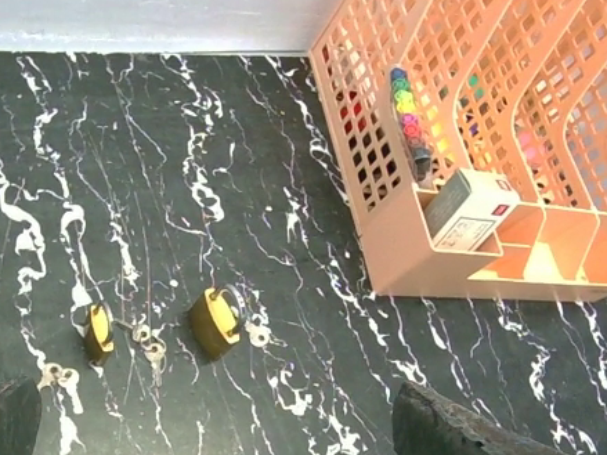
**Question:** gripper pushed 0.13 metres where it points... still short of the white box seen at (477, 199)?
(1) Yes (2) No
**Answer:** 1

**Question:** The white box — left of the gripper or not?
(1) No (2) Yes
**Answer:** 1

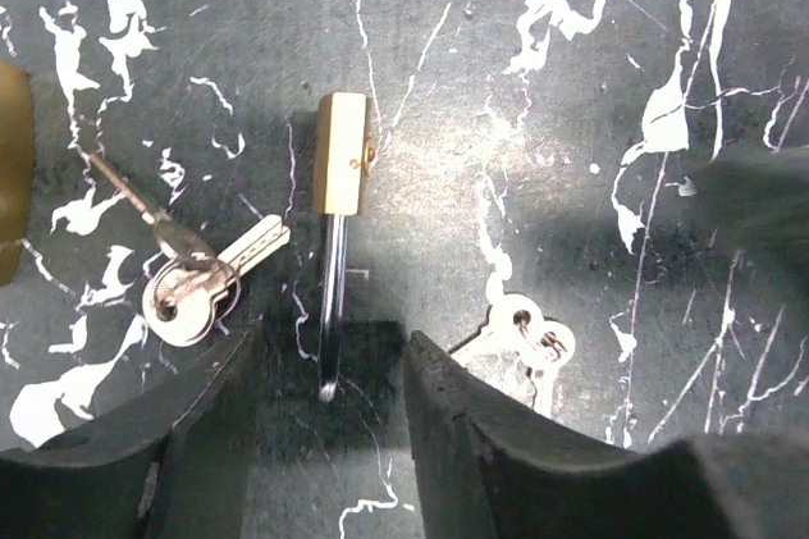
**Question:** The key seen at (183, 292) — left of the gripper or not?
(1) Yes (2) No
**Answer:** 1

